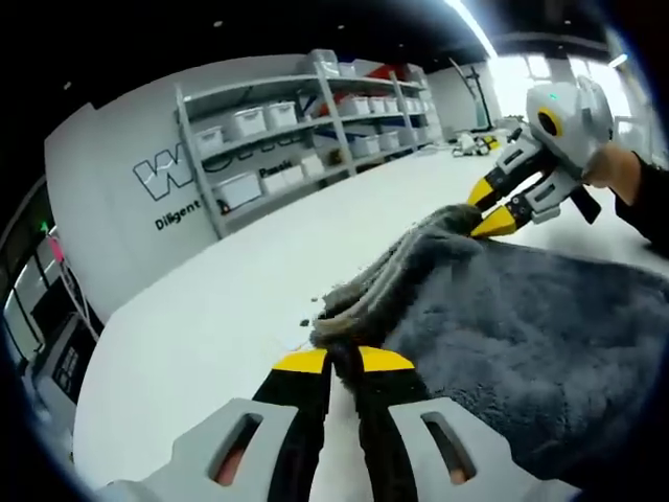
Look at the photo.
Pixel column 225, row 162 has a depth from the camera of 2.10 m.
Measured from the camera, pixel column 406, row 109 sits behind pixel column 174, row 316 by 2.57 m.
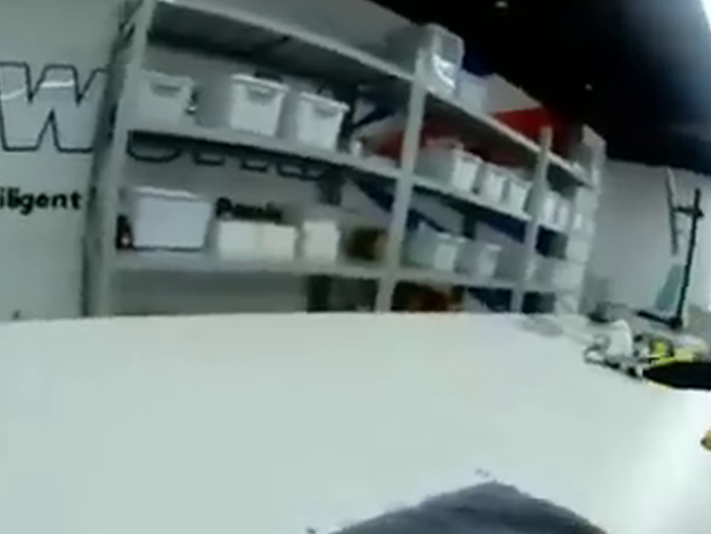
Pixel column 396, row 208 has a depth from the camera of 2.59 m.
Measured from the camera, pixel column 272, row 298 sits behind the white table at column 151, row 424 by 2.55 m.
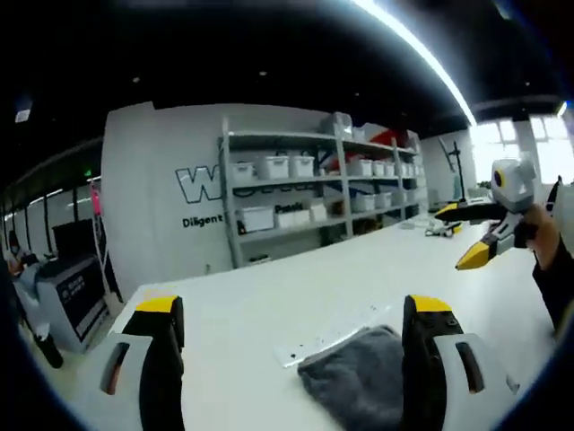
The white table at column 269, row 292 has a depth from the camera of 0.60 m.
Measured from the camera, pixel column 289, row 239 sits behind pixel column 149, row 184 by 0.94 m.
